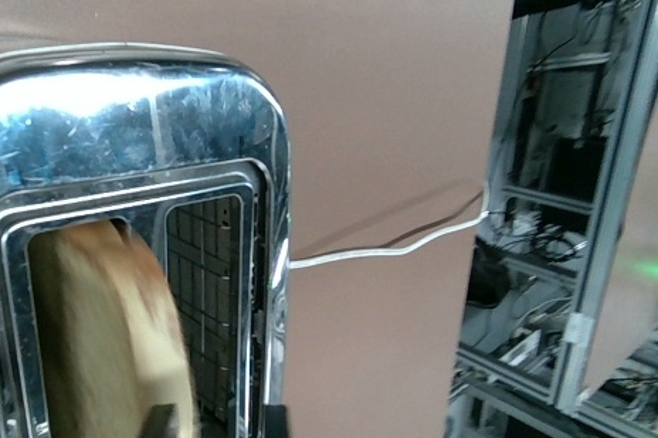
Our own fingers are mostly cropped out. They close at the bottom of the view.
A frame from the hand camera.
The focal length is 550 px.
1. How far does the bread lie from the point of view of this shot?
0.180 meters.
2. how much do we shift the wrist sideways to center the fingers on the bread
Left: 0.035 meters.
